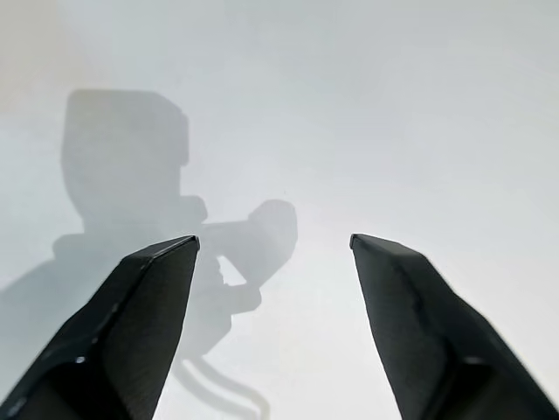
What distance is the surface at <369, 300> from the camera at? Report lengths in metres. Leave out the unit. 0.088
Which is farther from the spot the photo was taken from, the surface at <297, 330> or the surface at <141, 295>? surface at <297, 330>
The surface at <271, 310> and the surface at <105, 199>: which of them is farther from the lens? surface at <271, 310>
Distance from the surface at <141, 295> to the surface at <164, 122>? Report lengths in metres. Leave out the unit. 0.099
